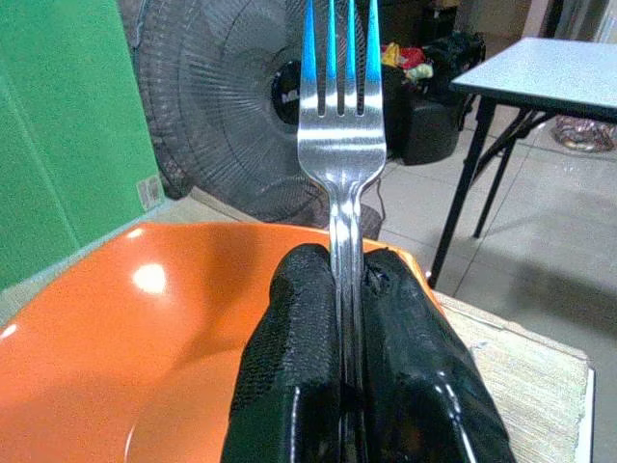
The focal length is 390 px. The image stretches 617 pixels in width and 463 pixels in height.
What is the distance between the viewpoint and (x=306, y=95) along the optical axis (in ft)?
0.416

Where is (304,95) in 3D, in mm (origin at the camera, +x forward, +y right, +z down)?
(127, -2, -43)

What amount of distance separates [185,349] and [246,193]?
0.411 metres

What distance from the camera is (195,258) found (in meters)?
0.223

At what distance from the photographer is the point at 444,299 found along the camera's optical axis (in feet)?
0.834

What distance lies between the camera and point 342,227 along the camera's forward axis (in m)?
0.100

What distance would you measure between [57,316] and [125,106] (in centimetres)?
16.9

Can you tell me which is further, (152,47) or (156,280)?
(152,47)

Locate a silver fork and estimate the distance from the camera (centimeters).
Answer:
(339, 115), 12.3 centimeters

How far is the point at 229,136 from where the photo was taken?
0.541 meters

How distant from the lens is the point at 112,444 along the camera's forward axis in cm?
17.7

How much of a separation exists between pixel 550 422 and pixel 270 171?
0.503m

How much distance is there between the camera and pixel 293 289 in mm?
75

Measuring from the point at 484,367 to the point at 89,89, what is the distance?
0.305 metres

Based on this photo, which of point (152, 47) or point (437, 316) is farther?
point (152, 47)

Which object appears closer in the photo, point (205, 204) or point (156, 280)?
point (156, 280)

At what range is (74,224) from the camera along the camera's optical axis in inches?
11.56

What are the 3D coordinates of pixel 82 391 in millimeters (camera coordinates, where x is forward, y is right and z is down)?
(185, -108, 76)
